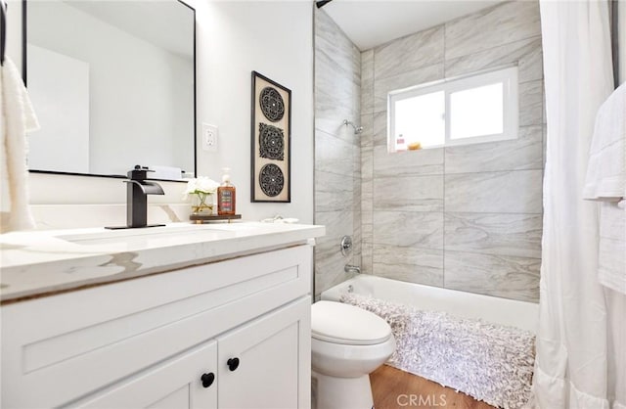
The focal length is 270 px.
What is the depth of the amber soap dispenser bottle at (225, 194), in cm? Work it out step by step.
Opposite edges: (226, 167), (226, 215)
Physical span ~ 21.0 cm
Span in the image = 215 - 167 = 48 px
Distance = focal length * physical span / span in the image = 270 * 21.0 / 48 = 118.1 cm
